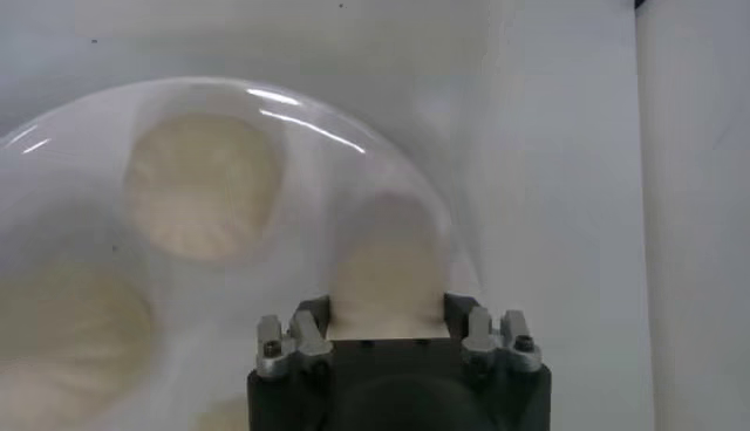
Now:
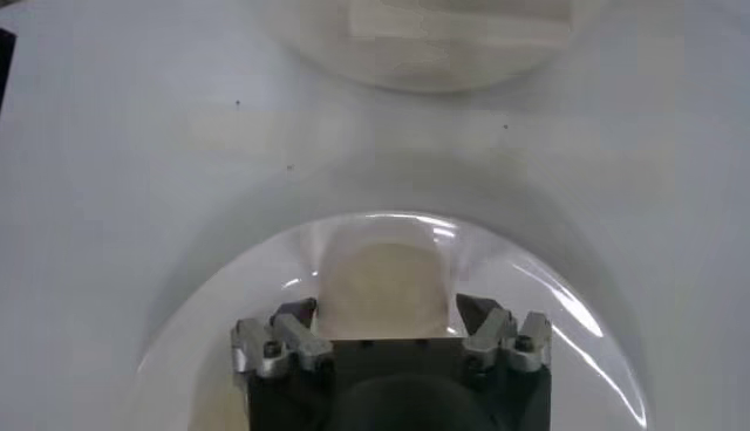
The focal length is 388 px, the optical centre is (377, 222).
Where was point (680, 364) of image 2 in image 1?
[508, 229]
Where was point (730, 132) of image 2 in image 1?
[549, 19]
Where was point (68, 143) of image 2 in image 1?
out of view
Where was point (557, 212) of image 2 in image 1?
[395, 91]
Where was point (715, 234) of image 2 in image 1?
[537, 112]
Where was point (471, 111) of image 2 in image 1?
out of view
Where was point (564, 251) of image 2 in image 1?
[402, 129]
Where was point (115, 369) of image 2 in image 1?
out of view
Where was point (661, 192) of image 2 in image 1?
[491, 73]
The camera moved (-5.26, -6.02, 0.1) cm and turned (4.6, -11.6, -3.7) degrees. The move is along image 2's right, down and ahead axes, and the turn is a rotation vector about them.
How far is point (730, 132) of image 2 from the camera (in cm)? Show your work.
Match in image 1: (549, 19)
Lens distortion: small
With the camera's turn undone = (549, 19) rotated by (-4.6, 11.6, 3.7) degrees = (658, 50)
Shift in y = 50 - 132 = -82 px
Pixels from centre = 50 - 222 = -172 px
Depth = (focal length * move down - pixels from centre * move ahead) / shift = (388 * (-6.02) - (-172) * 0.1) / (-82) = (-2335.76 - (-17.2)) / (-82) = -2318.56 / (-82) = 28.3 cm
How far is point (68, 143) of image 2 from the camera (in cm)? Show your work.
Match in image 1: out of view, so can't triangulate
Depth by eye: about 26.4 cm
